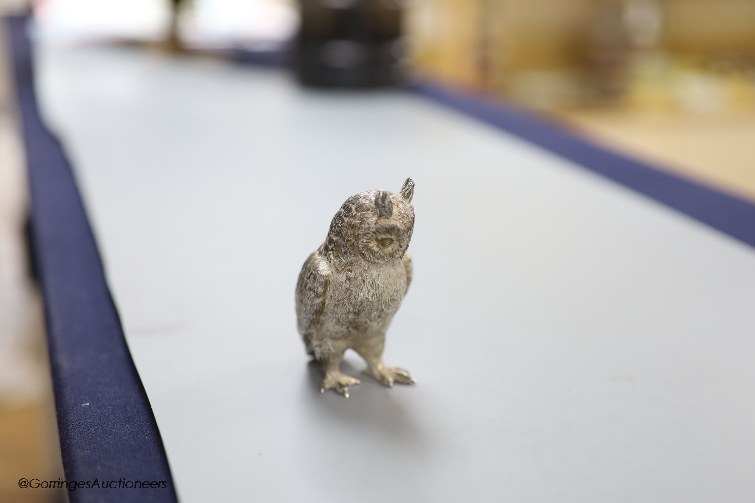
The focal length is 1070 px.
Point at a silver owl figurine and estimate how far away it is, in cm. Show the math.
Location: (358, 285)
Edges: (332, 389), (381, 191)
Apparent size = sqrt((381 - 332)**2 + (389 - 191)**2) = 204 px
Physical size ~ 7.7 cm
Distance = focal length * physical size / apparent size = 1070 * 7.7 / 204 = 40.4 cm
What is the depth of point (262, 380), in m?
0.43
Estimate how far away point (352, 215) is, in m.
0.40
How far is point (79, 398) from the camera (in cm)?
40.9
